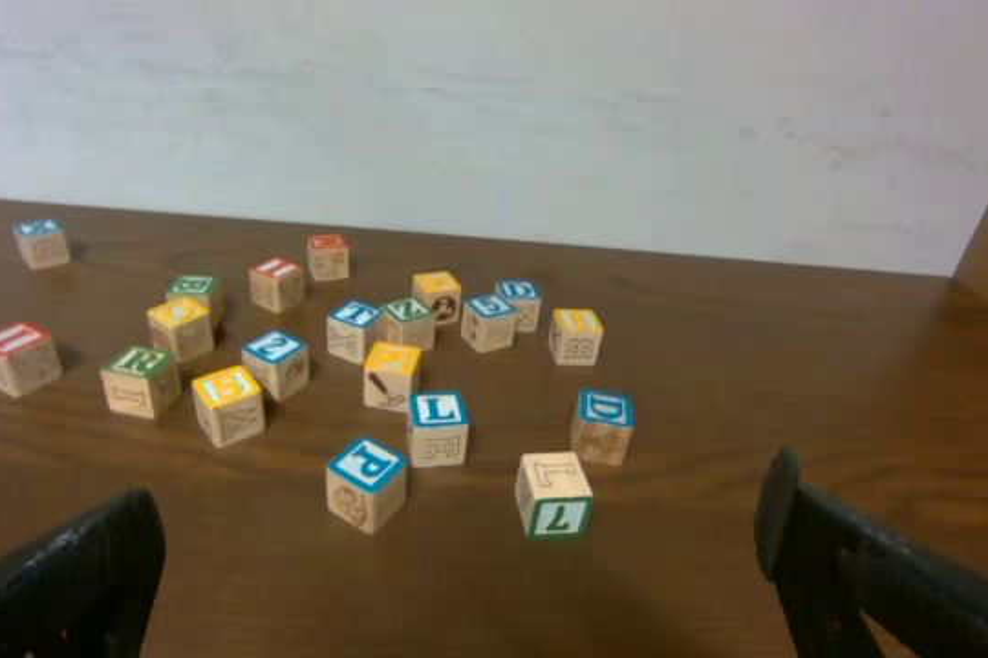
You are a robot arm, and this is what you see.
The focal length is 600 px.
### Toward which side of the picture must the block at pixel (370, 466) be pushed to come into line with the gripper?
right

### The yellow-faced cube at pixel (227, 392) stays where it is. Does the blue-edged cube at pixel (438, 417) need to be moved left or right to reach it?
left

